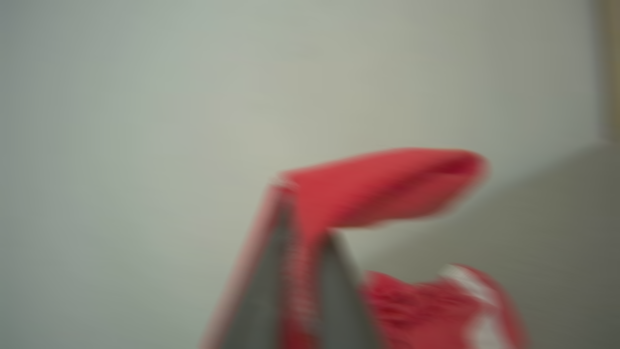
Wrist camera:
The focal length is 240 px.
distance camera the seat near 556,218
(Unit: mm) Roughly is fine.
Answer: around 389 mm
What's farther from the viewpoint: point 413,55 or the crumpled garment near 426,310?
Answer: point 413,55
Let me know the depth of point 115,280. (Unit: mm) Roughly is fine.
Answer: around 585 mm
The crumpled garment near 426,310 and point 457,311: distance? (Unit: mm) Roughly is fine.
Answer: around 32 mm
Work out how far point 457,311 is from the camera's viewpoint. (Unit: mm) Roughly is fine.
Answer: around 254 mm
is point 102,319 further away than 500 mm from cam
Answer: yes
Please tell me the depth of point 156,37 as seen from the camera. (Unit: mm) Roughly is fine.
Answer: around 485 mm
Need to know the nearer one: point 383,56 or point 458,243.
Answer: point 458,243
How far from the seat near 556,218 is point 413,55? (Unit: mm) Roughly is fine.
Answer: around 464 mm
